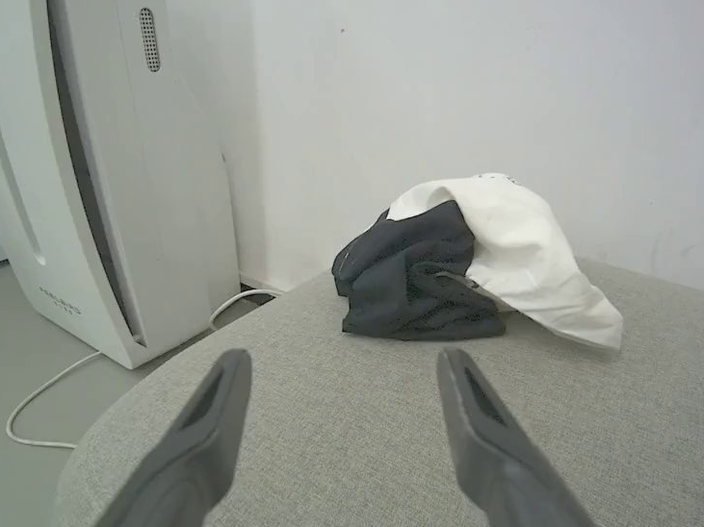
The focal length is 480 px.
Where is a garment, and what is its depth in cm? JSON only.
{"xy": [400, 266], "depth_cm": 34.1}
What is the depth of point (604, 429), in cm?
27.7
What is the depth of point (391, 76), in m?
0.750
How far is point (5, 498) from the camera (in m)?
0.695
